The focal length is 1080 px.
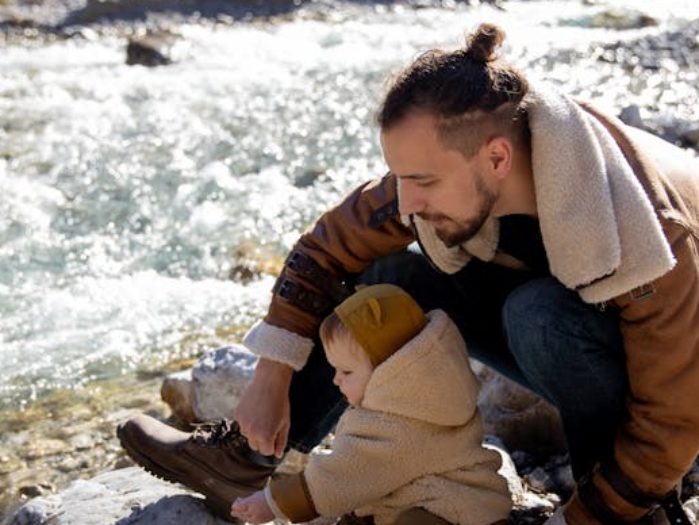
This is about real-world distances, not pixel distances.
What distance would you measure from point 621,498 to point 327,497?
662 millimetres

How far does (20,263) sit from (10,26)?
8.77 m

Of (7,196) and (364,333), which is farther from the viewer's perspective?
(7,196)

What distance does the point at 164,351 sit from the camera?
480 centimetres

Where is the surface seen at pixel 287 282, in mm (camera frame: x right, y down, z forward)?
(-164, 52, 2839)

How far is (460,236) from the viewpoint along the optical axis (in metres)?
2.43

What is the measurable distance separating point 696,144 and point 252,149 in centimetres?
326

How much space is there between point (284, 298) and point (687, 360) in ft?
3.50

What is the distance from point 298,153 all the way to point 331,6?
336 inches

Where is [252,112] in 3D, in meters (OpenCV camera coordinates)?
(-0.84, -1.30, 9.36)

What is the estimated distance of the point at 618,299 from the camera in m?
2.23

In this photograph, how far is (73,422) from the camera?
13.5 ft

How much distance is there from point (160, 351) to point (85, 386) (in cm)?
45

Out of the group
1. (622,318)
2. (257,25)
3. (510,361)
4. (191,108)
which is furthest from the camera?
(257,25)

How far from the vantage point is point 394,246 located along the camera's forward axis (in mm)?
2818

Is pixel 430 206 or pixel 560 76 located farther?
pixel 560 76

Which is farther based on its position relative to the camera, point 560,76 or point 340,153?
point 560,76

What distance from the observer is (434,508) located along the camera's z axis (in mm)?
2505

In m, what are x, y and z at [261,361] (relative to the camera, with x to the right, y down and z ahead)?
(-0.23, 0.26, 2.85)

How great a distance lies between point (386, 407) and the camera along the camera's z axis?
98.2 inches

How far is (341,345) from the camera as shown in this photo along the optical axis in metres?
2.58

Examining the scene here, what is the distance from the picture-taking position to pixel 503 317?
8.37 feet

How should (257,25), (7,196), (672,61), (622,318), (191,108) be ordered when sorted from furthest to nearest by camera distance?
(257,25)
(672,61)
(191,108)
(7,196)
(622,318)
